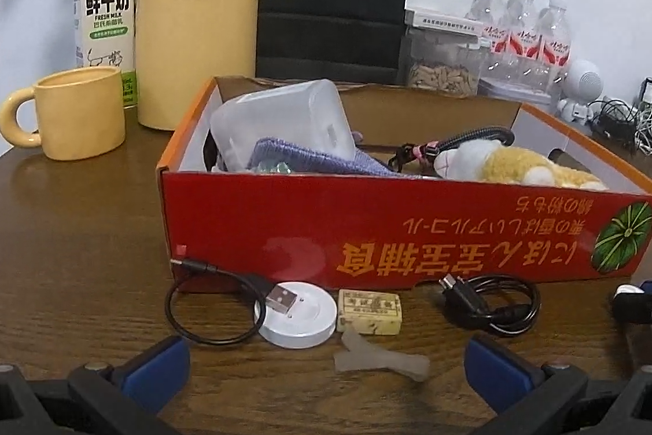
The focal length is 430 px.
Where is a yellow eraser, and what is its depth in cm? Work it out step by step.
Position in the image: (370, 312)
Endpoints: (338, 310), (402, 316)
Size in the image = sqrt((402 - 338)^2 + (316 - 310)^2) = 64 px
True size: about 3.1 cm
Depth = focal length * true size / size in the image = 430 * 3.1 / 64 = 20.8 cm
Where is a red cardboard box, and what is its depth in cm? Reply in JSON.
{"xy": [328, 231], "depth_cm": 20.9}
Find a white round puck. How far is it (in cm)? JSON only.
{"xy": [309, 322], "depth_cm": 20.0}
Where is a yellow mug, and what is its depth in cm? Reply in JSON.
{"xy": [77, 106], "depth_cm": 34.1}
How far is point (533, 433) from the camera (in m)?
0.07
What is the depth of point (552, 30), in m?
0.60
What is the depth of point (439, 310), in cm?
22.7
